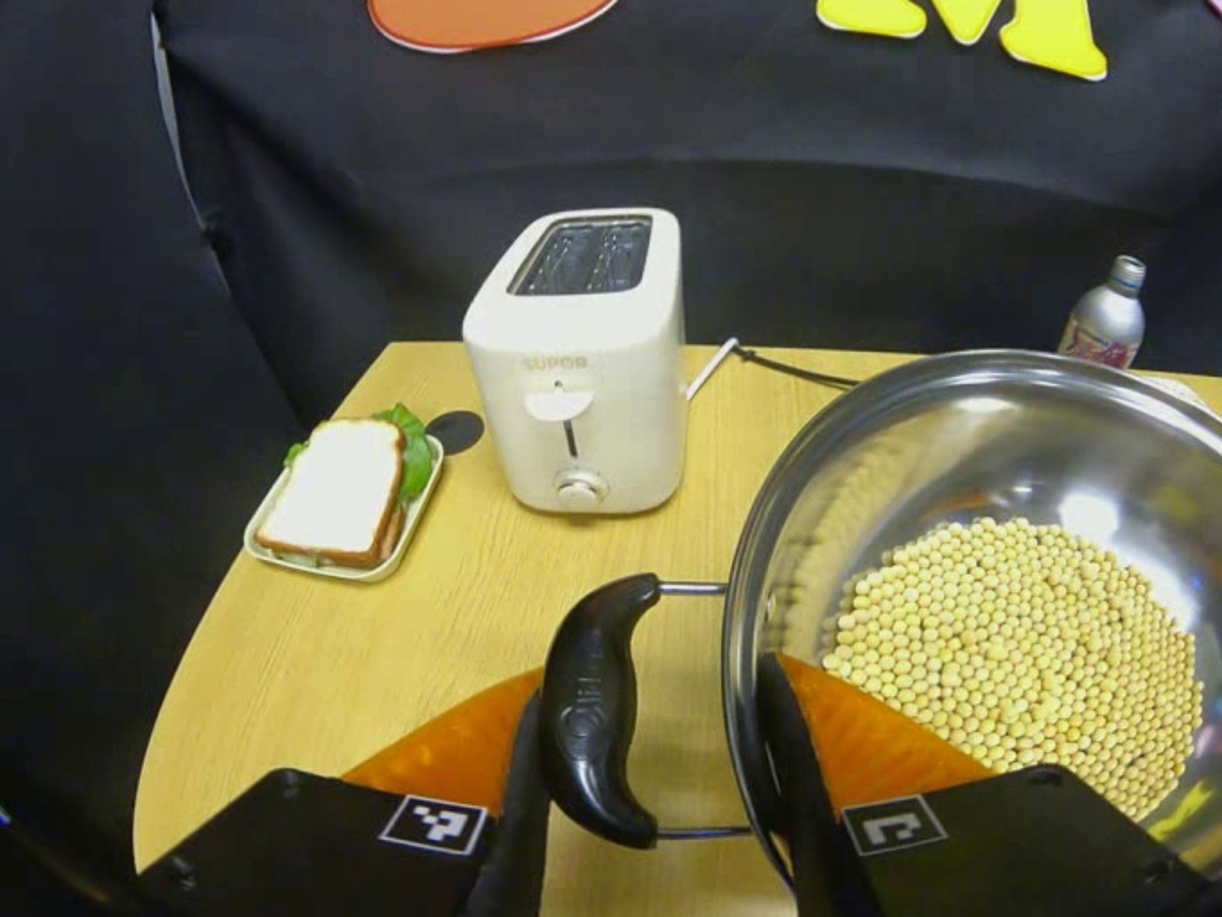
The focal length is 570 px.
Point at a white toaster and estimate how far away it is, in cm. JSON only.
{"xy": [571, 322], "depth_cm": 28.9}
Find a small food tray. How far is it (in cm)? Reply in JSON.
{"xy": [284, 560], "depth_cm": 31.1}
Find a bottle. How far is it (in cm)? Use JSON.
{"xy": [1106, 322], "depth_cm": 32.5}
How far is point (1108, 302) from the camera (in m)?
0.324
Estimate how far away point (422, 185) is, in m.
0.490
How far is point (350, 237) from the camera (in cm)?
51.1
